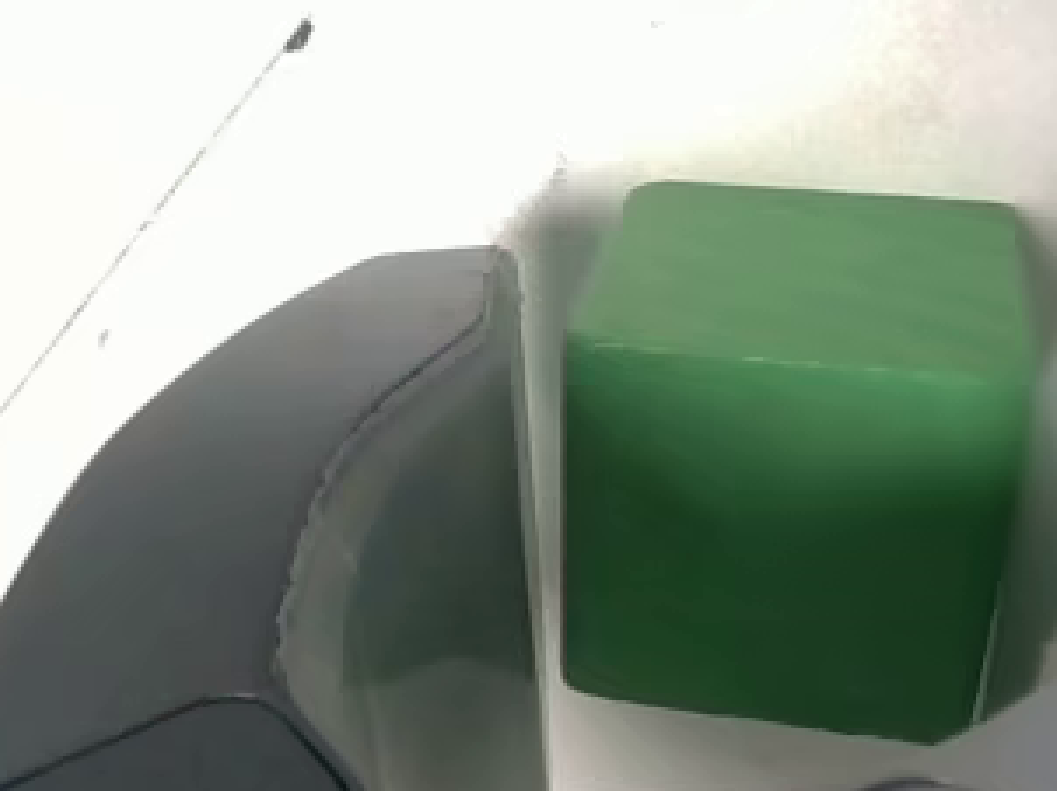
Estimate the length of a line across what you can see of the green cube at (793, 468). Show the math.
Physical size ≈ 5.4 cm
Edge pixels: (774, 719), (814, 192)
Apparent size = sqrt((814 - 774)^2 + (719 - 192)^2) = 529 px
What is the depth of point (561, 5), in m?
0.144
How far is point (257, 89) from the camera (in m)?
0.157
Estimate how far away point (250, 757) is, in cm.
7.2
